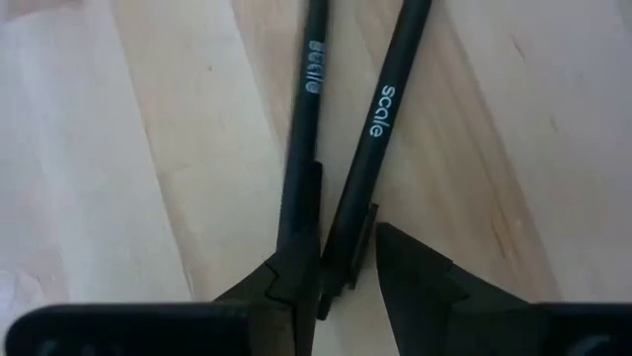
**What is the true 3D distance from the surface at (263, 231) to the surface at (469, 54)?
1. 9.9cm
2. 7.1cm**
1

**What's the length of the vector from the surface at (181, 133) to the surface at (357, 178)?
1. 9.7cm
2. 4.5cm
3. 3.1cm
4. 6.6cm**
4

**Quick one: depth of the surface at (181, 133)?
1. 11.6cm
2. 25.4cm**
1

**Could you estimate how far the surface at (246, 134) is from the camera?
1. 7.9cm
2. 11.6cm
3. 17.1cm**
2

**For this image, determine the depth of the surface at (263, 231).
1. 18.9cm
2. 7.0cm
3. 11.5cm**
3

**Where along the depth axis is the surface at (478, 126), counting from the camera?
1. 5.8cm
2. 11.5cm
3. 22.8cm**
2

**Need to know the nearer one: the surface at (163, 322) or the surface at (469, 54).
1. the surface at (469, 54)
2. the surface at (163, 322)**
2

